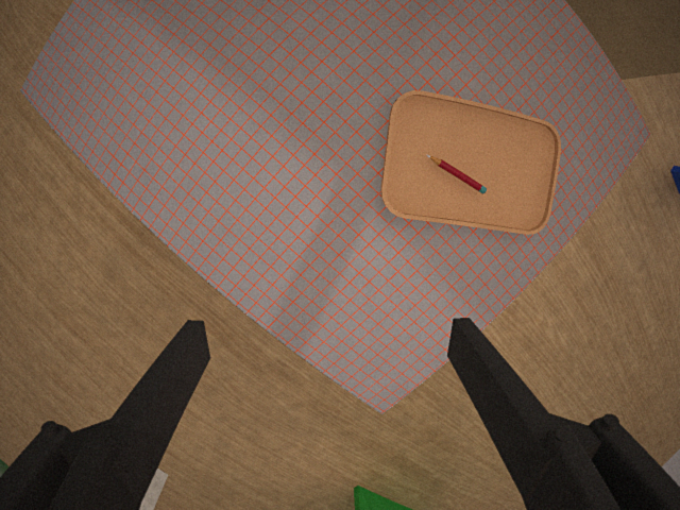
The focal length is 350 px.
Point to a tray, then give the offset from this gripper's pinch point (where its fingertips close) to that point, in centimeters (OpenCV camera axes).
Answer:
[478,152], offset (17.2, -15.5, 26.6)

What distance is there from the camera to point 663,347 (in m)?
1.593

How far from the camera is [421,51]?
35.2 centimetres

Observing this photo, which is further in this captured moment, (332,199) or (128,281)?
(128,281)

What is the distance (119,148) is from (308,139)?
25.1 cm

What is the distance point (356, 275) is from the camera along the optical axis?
17.00 inches

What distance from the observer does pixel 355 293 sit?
1.440ft

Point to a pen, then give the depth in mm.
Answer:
(459, 174), 385 mm

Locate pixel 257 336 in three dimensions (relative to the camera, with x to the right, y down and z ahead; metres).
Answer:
(-0.358, 0.353, 1.453)

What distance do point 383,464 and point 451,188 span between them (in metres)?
1.843

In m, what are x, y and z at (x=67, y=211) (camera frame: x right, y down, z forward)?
(-1.271, -0.201, 1.265)

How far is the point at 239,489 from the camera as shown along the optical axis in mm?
1795

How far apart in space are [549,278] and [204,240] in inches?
59.73

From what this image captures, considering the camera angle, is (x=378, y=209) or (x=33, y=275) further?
(x=33, y=275)

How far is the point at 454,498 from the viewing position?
1878 mm

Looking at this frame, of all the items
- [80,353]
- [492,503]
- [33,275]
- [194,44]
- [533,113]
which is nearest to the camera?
[194,44]

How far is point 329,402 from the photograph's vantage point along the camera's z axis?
1568 mm

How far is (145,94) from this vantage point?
1.170 ft

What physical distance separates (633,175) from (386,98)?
5.506 feet
